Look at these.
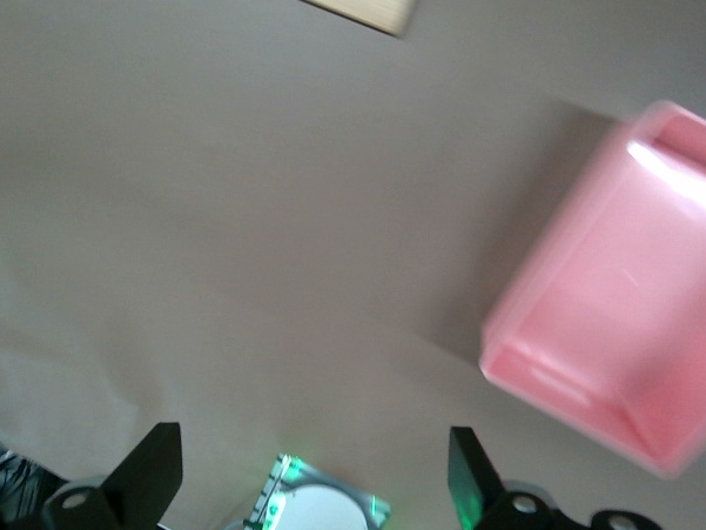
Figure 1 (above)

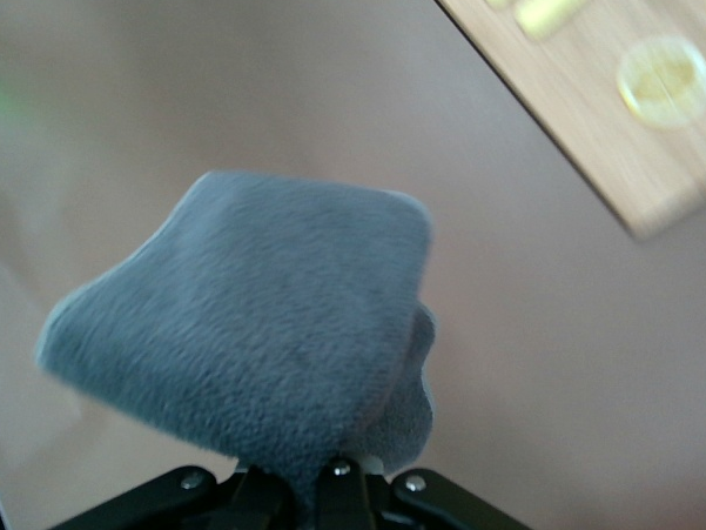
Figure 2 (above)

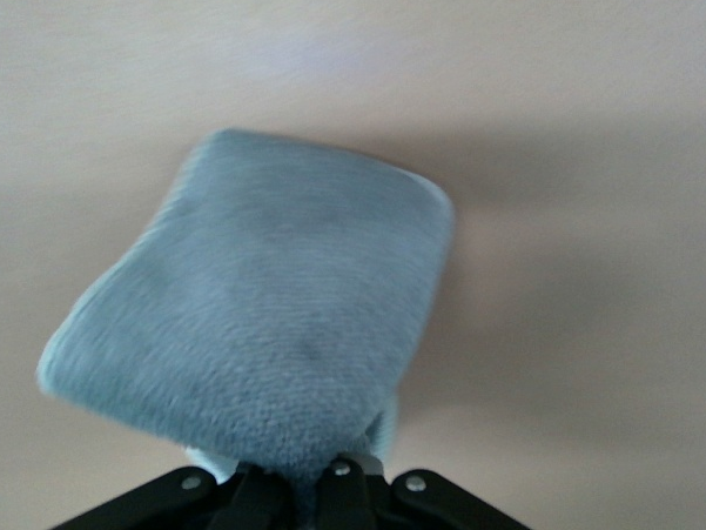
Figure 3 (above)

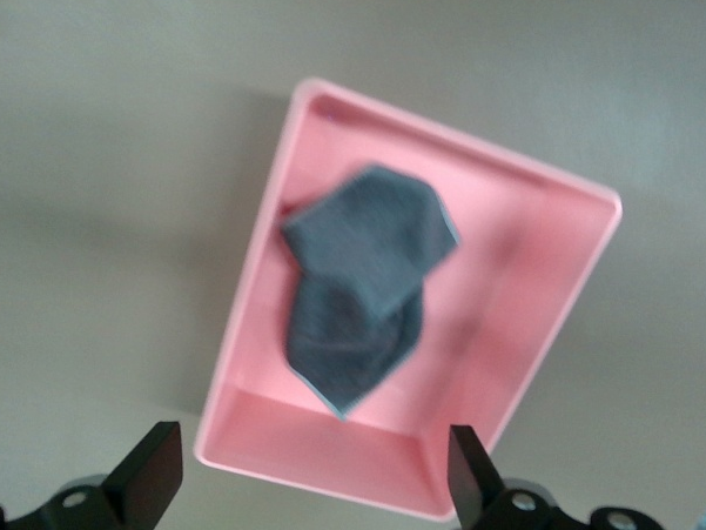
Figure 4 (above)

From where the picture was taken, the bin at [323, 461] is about 432 mm away.
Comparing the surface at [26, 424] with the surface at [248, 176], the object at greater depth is the surface at [26, 424].
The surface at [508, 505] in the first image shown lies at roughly 103 mm from the camera.
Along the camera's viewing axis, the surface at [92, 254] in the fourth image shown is 425 mm out.
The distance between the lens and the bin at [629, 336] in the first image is 568 mm.
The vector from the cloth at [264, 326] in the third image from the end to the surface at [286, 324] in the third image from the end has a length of 6 mm.
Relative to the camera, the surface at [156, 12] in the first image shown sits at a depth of 569 mm.
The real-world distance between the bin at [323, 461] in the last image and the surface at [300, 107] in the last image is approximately 319 mm.
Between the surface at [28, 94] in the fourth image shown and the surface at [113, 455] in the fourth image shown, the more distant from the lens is the surface at [113, 455] in the fourth image shown.
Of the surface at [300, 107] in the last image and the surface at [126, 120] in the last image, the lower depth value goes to the surface at [300, 107] in the last image.
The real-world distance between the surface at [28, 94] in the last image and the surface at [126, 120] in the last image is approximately 81 mm.
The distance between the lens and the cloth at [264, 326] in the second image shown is 121 mm.
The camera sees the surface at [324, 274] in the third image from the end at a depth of 131 mm.
